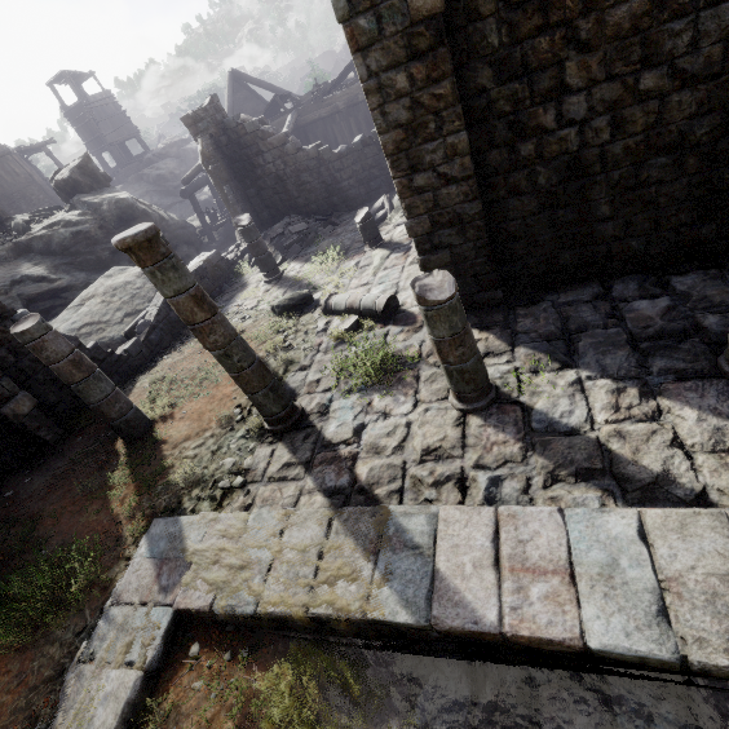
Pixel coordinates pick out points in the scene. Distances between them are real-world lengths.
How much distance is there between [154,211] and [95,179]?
14.0ft

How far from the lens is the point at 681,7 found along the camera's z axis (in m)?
4.91

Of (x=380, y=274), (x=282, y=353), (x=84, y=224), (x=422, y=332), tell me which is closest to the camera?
(x=422, y=332)

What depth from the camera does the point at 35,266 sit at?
17840 millimetres

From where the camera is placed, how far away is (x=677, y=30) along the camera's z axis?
5053 millimetres

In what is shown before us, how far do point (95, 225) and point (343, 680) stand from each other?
2127 cm

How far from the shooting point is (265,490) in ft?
21.8

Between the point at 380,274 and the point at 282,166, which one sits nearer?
the point at 380,274

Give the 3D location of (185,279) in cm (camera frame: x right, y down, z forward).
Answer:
(-249, -119, 582)

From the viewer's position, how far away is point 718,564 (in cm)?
346

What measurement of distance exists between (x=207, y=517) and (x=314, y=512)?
5.80 feet

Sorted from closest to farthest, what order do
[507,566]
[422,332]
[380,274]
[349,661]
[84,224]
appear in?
[507,566]
[349,661]
[422,332]
[380,274]
[84,224]

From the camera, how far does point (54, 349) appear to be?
749cm

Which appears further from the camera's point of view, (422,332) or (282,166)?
(282,166)

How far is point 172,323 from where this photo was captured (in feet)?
43.7

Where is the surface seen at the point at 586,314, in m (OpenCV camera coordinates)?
(3.76, -0.85, 6.87)

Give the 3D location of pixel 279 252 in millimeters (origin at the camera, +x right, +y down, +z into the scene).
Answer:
(-3162, -4233, 15532)

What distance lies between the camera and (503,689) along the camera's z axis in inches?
154

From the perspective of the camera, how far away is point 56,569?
6.12 metres

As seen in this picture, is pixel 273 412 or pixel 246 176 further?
pixel 246 176

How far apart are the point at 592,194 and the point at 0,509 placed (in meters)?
11.9

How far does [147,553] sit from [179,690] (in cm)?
195

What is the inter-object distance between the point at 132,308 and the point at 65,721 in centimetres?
1263
